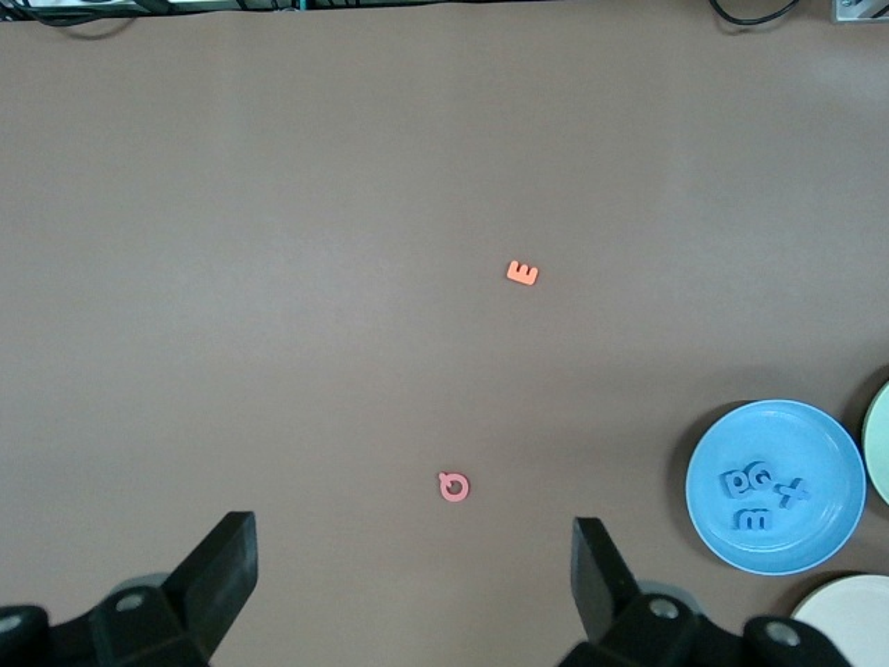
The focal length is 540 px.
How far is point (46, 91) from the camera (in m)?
0.629
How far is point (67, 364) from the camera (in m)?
0.638
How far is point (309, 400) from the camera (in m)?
0.632
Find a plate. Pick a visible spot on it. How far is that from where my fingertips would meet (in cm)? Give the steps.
Where the fingertips would meet: pixel (415, 543), depth ≈ 16.4 cm
Plate: pixel (820, 442), depth ≈ 60.6 cm
Forward = object depth - fingertip depth = 60.6 - 16.4 = 44.2 cm
Right of the fingertips ≈ 43.2 cm
Down from the fingertips ≈ 5.5 cm
Distance = sqrt(forward^2 + right^2 + down^2) = sqrt(44.2^2 + 43.2^2 + 5.5^2) = 62.0 cm
